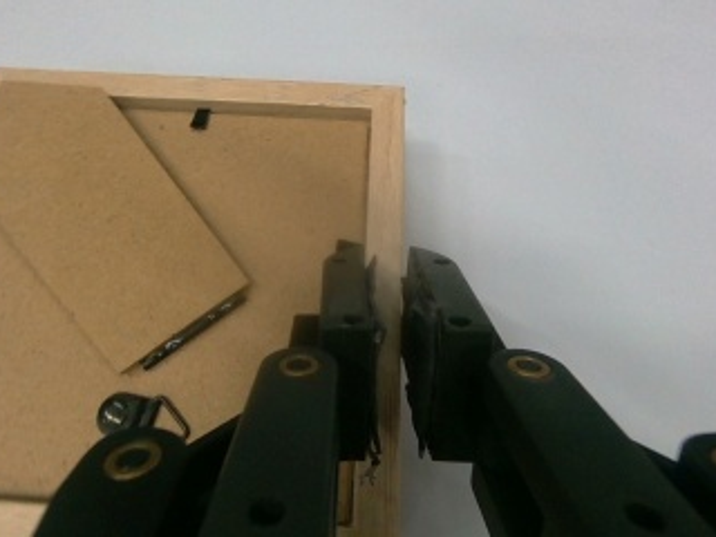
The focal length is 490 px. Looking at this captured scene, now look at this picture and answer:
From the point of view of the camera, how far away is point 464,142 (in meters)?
0.167

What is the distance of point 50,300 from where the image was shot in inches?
3.76

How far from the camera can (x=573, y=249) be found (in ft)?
0.498

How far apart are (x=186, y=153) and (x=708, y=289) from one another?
154mm

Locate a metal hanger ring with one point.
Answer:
(133,415)

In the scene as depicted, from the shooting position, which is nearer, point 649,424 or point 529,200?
point 649,424

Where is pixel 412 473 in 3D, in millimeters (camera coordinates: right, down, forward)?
(14, 52, 124)

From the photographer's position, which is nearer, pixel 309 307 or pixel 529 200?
pixel 309 307

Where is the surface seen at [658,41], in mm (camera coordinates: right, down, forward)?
(115, -87, 190)

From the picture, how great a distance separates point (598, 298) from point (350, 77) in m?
0.112

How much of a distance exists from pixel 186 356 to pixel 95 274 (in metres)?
0.025

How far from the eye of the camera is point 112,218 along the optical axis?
0.328ft

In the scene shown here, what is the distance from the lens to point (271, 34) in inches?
7.30

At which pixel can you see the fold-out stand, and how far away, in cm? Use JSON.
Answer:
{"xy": [104, 218], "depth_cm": 10.0}

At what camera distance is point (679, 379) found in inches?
5.37

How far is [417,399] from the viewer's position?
8.1 cm

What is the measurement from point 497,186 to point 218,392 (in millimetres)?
111

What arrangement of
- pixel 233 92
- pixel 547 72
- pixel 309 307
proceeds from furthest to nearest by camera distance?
1. pixel 547 72
2. pixel 233 92
3. pixel 309 307

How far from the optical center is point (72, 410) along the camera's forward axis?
88mm
